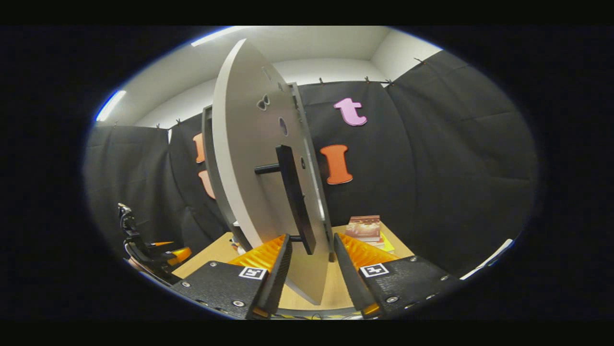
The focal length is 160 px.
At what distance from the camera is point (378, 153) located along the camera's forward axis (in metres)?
0.921

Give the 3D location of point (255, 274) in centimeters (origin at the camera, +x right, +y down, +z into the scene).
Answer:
(-2.8, 5.9, 6.3)

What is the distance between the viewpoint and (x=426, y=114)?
666mm

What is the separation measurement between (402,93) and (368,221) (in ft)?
3.352

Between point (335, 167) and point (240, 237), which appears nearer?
point (240, 237)

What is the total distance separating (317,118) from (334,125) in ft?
0.387

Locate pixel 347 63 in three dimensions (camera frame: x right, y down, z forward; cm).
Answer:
(42.8, -138.3, 117.3)

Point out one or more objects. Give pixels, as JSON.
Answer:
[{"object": "ceiling light strip", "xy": [109, 105]}]

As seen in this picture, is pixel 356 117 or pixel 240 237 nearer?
pixel 240 237

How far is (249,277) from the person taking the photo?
0.059 meters

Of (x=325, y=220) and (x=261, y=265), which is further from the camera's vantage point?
(x=325, y=220)

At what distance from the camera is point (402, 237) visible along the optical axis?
3.136 ft

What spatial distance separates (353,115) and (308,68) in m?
0.832

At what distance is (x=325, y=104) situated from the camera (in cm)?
92.1

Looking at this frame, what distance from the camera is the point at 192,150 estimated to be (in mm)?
833

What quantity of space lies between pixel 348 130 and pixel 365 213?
633 millimetres

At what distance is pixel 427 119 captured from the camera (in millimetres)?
678

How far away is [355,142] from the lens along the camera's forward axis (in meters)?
0.926
